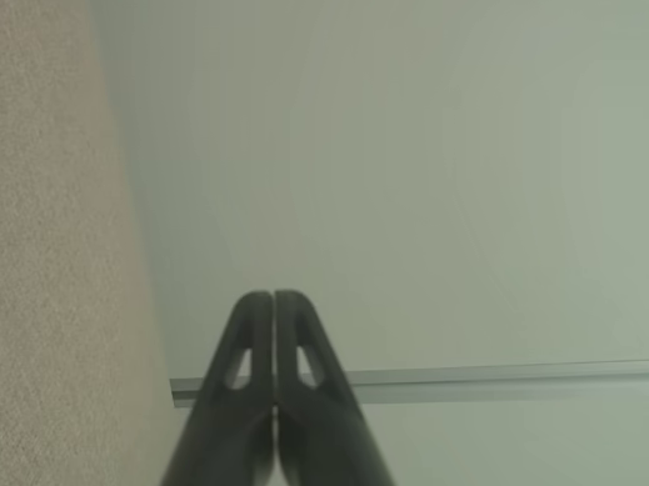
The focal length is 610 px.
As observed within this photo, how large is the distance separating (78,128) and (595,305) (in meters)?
0.71

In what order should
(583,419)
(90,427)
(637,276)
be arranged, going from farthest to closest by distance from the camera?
(583,419)
(637,276)
(90,427)

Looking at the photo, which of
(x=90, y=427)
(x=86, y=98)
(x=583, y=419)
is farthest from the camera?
(x=583, y=419)

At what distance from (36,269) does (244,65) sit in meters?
0.50

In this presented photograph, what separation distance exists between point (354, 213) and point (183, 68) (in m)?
0.28

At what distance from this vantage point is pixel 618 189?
76.0cm

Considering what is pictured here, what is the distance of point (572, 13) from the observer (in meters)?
0.69

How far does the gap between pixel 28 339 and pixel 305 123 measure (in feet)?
1.78

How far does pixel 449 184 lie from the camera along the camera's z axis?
2.620 feet

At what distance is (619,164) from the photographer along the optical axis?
74.4 cm

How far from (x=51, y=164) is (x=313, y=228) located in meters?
0.54

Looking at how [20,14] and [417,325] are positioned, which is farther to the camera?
[417,325]

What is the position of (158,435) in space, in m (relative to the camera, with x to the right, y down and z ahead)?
(-0.133, 0.154, 0.475)

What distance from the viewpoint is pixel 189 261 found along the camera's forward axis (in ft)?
2.80

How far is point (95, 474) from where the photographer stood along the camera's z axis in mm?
331

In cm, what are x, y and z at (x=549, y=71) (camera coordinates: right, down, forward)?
(25.3, -19.3, 71.3)

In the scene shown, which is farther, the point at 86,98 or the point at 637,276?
the point at 637,276

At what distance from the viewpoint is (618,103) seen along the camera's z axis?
718mm

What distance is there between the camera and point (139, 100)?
2.435 ft

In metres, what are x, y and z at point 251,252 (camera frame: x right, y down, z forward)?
(-0.102, 0.015, 0.851)

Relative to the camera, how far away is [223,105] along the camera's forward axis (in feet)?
2.46

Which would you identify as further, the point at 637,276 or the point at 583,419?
the point at 583,419

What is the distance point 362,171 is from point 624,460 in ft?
1.93
